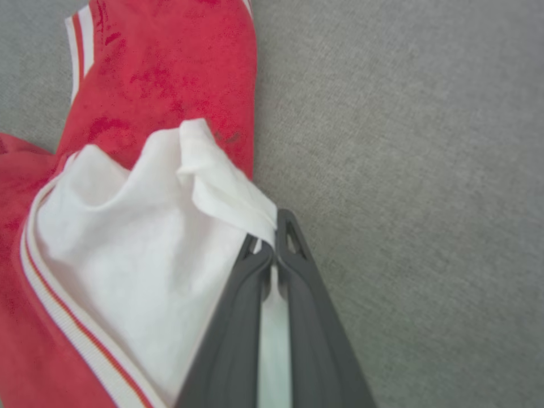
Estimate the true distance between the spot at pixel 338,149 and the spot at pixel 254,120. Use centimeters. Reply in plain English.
It comes to 5.0 cm.
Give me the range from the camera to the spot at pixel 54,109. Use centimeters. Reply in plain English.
It's roughly 16.9 cm from the lens.
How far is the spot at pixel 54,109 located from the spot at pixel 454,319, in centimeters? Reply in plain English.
I'd say 25.4 cm.
